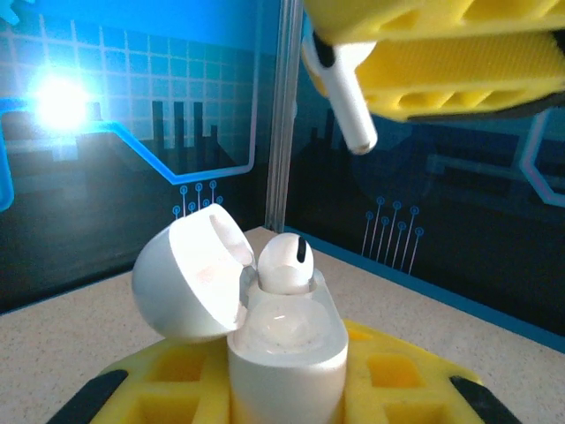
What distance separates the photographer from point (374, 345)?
0.230 ft

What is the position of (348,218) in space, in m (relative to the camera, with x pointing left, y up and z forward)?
(-0.149, -0.016, 0.776)

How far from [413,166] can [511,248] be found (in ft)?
0.71

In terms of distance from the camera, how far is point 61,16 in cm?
46.6

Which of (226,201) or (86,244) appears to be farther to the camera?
(226,201)

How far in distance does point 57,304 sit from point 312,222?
54.2 centimetres

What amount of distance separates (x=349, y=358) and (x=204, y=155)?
2.229 feet

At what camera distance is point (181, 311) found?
0.06 meters

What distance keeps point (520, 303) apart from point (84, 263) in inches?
29.37

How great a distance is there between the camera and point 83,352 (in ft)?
1.41

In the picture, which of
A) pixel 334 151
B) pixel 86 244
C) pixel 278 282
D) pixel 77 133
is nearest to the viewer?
pixel 278 282

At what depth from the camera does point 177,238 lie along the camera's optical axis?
0.06 meters

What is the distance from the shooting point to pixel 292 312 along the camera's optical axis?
6.5 centimetres

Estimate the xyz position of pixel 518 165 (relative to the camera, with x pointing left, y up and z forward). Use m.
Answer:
(-0.378, 0.073, 0.544)

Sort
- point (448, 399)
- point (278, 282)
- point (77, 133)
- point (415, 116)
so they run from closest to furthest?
point (448, 399)
point (278, 282)
point (415, 116)
point (77, 133)

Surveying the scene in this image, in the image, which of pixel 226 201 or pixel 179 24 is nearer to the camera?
pixel 179 24

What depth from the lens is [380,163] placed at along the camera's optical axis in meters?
0.70

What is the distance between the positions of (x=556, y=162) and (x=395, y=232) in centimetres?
28.9

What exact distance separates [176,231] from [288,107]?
0.78 metres

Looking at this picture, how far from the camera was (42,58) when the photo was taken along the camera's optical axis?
46.3 centimetres

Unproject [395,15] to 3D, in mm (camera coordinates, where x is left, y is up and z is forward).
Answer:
(-17, 30, 52)

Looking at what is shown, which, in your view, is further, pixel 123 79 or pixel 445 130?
pixel 445 130

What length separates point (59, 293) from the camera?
22.15 inches
